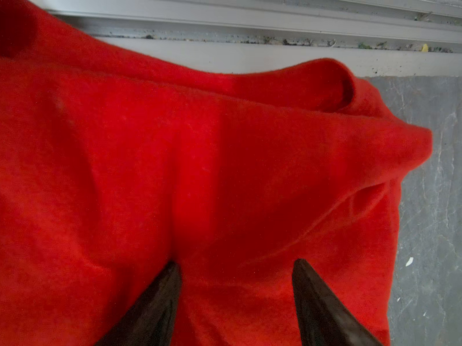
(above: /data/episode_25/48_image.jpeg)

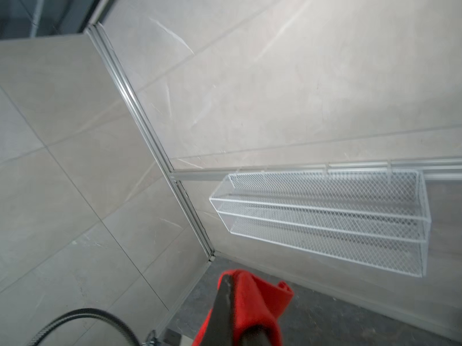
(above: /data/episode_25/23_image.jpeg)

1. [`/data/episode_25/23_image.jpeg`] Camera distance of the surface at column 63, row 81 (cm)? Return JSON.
{"value_cm": 58.2}
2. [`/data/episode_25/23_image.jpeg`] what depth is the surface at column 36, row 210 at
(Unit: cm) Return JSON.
{"value_cm": 54.0}
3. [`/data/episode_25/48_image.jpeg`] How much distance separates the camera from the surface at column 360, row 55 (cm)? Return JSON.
{"value_cm": 12.4}
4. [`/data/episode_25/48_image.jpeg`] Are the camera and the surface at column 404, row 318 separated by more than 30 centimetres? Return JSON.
{"value": false}
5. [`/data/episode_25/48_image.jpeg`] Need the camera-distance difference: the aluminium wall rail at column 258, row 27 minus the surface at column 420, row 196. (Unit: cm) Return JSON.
{"value_cm": -5.5}
